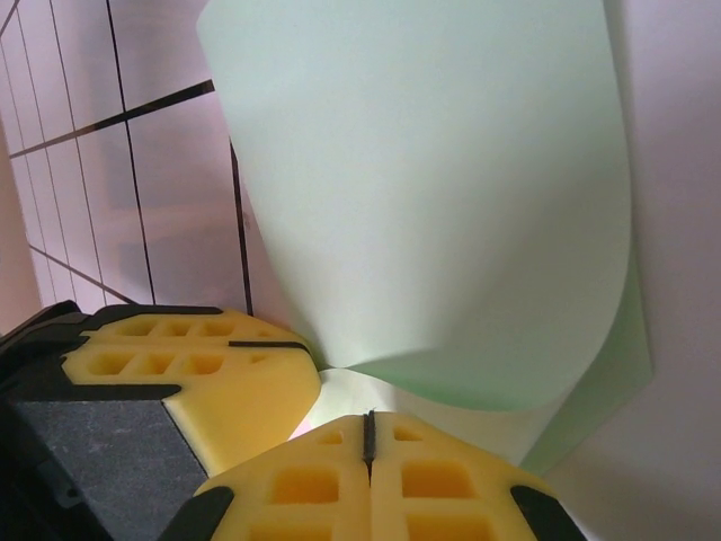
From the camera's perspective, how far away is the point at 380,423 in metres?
0.084

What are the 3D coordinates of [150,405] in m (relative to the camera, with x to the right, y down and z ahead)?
(-0.047, 0.029, 0.100)

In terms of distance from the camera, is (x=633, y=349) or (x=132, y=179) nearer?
(x=633, y=349)

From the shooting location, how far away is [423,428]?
81mm

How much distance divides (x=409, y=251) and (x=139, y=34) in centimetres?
16.0

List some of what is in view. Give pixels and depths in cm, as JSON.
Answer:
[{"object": "sheet", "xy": [428, 192], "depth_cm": 9.2}]

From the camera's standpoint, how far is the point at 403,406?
10.9 cm

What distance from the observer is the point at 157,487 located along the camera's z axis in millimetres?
108

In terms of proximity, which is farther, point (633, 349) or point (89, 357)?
point (89, 357)

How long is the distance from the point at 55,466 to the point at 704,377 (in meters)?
0.138

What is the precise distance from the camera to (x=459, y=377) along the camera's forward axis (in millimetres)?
95

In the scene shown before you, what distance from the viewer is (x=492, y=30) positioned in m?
0.076

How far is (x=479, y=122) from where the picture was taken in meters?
0.081

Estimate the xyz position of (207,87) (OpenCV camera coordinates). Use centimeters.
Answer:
(-5.1, -6.3, 14.9)

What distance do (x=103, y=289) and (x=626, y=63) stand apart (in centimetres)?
32.8

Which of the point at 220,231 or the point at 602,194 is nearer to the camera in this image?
the point at 602,194

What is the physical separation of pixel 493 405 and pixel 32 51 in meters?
0.400

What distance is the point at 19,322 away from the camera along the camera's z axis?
542 mm
